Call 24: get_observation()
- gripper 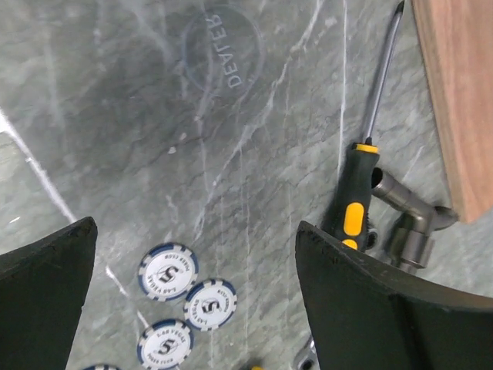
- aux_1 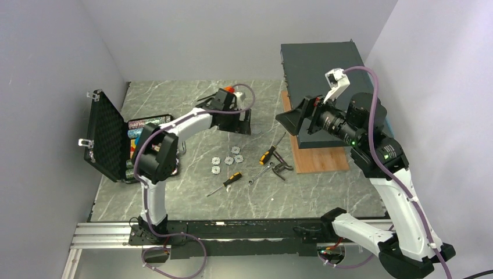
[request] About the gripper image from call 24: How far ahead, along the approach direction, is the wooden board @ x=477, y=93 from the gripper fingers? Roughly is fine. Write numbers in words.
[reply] Fourteen centimetres
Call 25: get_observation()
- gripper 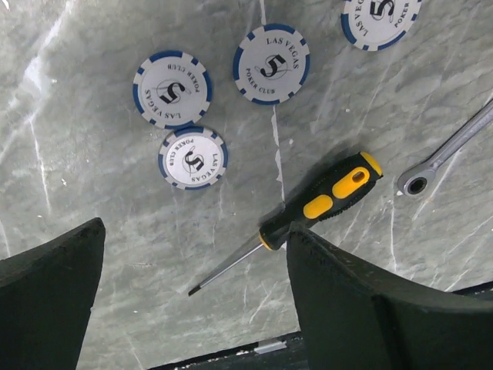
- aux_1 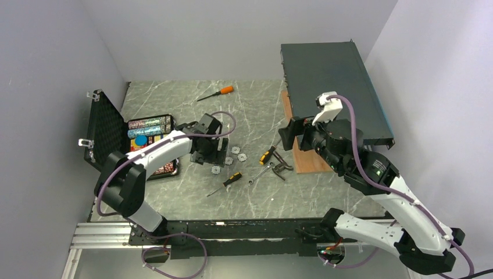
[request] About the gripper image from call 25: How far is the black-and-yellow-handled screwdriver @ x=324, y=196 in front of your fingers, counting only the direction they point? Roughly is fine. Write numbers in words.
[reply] Four centimetres
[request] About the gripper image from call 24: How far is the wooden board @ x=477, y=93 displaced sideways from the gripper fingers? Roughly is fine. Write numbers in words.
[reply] Twenty-one centimetres to the right
